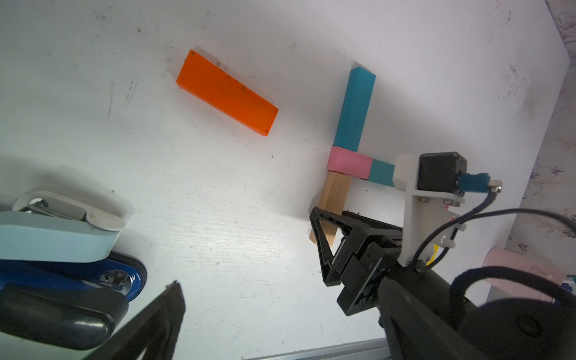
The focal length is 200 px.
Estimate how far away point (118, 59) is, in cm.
15.9
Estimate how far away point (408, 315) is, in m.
0.08
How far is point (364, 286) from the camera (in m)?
0.17
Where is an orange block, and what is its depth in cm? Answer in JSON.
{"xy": [202, 79], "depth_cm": 17.3}
